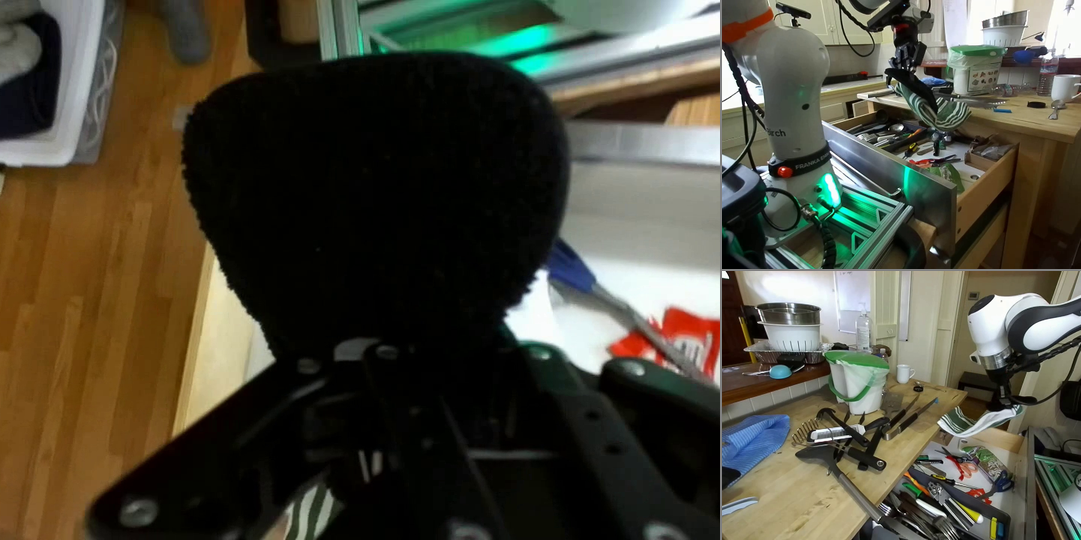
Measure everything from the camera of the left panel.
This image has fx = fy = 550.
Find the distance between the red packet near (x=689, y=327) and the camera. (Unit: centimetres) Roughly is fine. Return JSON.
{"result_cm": 44}
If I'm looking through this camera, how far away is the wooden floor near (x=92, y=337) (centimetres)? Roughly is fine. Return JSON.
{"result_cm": 151}
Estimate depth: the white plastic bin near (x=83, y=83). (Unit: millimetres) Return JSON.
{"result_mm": 1463}
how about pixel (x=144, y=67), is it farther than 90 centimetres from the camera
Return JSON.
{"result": true}
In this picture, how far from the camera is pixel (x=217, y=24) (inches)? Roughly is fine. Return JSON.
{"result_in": 58}
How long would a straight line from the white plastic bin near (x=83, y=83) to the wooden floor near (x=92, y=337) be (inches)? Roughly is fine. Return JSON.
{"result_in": 28}
